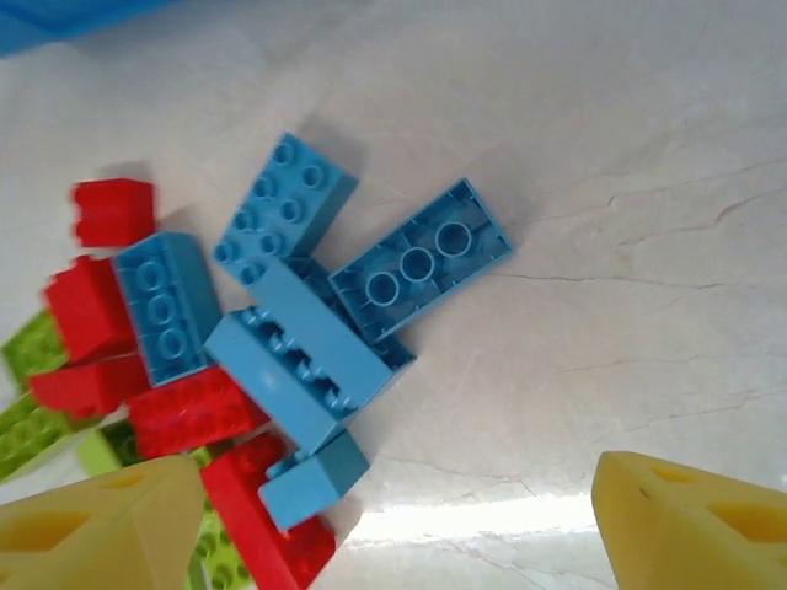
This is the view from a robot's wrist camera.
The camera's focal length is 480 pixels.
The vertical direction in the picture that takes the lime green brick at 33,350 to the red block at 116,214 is up.
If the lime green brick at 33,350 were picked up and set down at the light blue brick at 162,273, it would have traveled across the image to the right.
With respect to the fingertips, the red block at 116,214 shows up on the left side of the frame.
